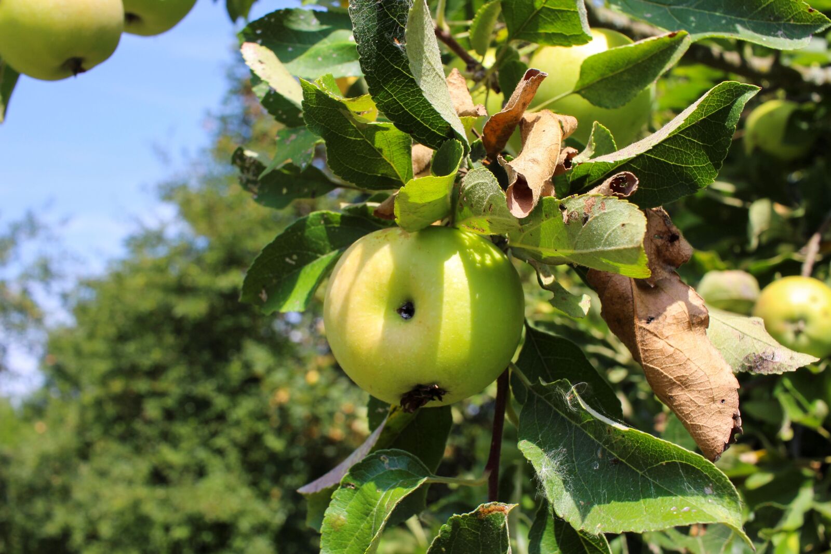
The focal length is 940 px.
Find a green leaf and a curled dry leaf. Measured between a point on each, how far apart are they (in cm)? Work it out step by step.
Green leaf: at (617, 470), depth: about 30.5 cm
Curled dry leaf: at (672, 338), depth: about 31.8 cm
Offset across the image: about 4.7 cm
Depth offset = 31.8 - 30.5 = 1.3 cm
Total distance = sqrt(offset across the image^2 + depth offset^2) = sqrt(4.7^2 + 1.3^2) = 4.9 cm
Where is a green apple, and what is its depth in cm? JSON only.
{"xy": [423, 314], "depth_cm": 31.3}
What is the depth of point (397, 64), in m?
0.314
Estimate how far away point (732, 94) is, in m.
0.310
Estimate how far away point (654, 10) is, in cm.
40.9
